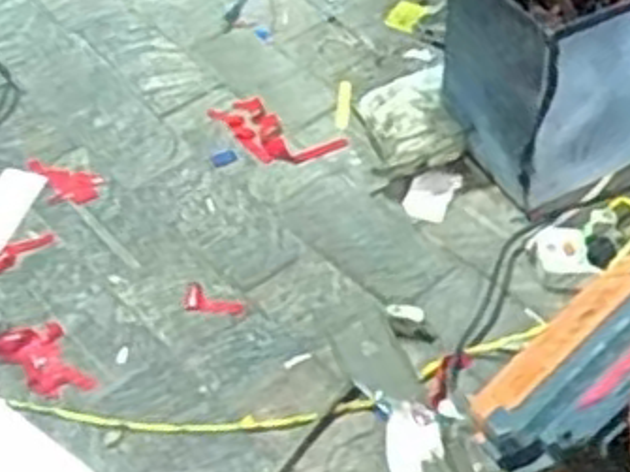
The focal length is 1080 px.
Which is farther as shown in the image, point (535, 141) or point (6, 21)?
point (6, 21)

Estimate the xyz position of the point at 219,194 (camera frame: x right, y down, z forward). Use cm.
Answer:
(-12.4, -5.4, 141.2)

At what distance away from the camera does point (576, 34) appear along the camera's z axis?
1168 mm

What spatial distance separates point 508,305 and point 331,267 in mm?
217

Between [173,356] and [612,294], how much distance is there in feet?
2.70

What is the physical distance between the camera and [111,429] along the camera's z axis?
1176 millimetres

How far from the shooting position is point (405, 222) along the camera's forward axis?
1.36 m

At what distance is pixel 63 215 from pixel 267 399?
393mm

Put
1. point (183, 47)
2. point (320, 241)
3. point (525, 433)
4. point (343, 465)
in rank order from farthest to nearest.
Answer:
point (183, 47) > point (320, 241) > point (343, 465) > point (525, 433)

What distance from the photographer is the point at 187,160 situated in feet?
4.78

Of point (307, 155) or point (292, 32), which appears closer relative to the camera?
point (307, 155)

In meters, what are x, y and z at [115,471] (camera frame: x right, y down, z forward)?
(-0.205, 0.241, 1.145)

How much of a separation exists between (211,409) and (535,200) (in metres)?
0.47

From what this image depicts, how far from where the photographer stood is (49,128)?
4.906ft

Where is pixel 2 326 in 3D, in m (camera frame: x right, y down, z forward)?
(-0.357, 0.103, 1.265)

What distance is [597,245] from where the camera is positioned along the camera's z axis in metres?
1.23

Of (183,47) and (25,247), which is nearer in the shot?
(25,247)

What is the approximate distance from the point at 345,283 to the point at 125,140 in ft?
1.30

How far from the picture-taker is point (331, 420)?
1169 mm

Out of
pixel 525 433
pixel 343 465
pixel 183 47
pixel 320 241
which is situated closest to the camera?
pixel 525 433

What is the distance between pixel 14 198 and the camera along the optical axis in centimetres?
141.1

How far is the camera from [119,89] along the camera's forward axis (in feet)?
5.10

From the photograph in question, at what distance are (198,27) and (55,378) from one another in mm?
638
